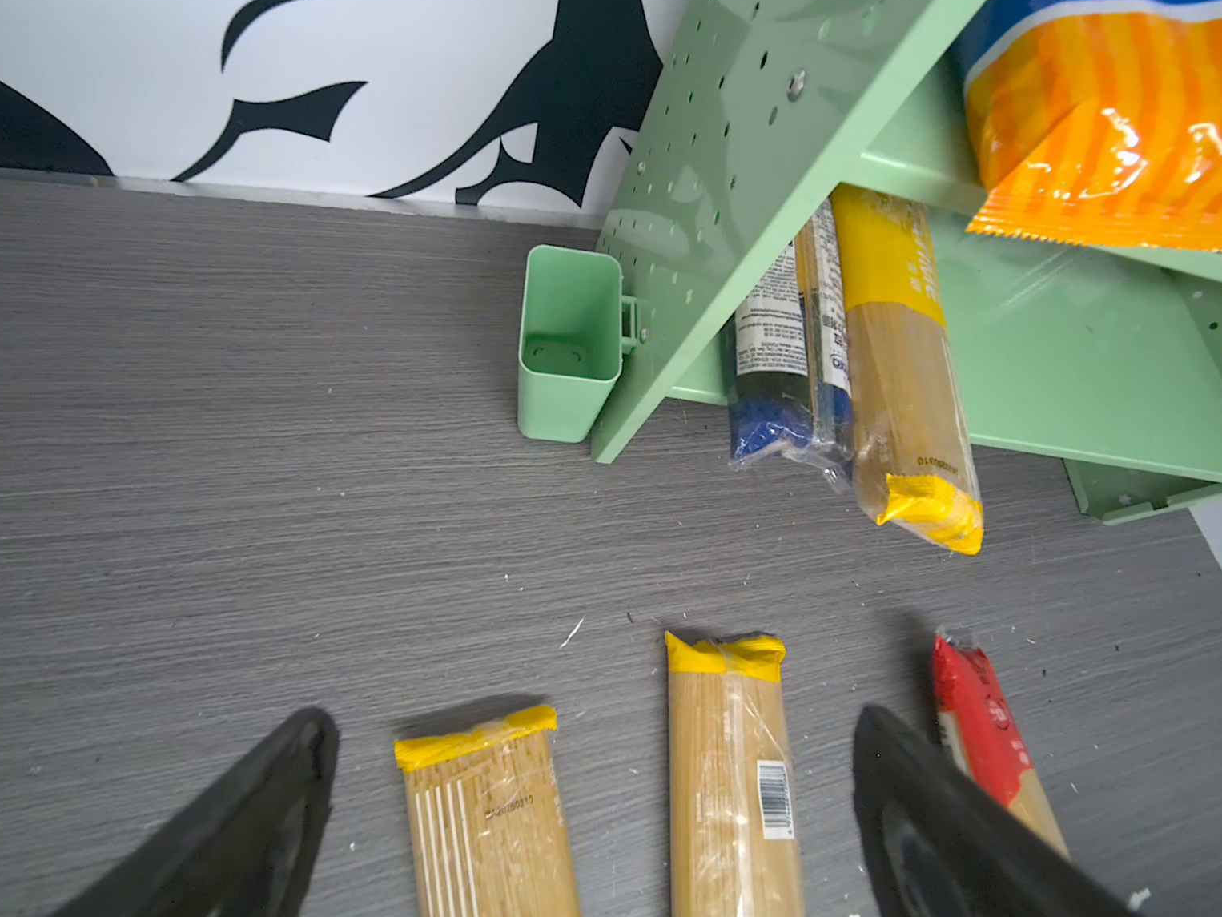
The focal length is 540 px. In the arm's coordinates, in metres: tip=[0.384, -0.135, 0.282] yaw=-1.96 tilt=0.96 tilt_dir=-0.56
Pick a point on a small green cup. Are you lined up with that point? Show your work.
Small green cup: at (580, 317)
Spot straight below the gripper: (480, 733)
Offset right in the image ~ 0.051 m
Offset up in the image ~ 0.262 m
Image right, in the arm's axes = (cos(yaw), sin(yaw)) = (cos(-1.96), sin(-1.96)) = (-0.379, -0.925)
Image up, in the arm's axes = (-sin(yaw), cos(yaw)) = (0.925, -0.379)
Move = offset right * image right + offset up * image up = 0.051 * (-0.379, -0.925) + 0.262 * (0.925, -0.379) = (0.223, -0.146) m
Goal = tip + move = (0.384, -0.135) + (0.223, -0.146) = (0.607, -0.281) m
Distance to move = sqrt(0.223**2 + (-0.146)**2) = 0.267 m
Lined up (within 0.02 m)? 0.267 >= 0.02, so no
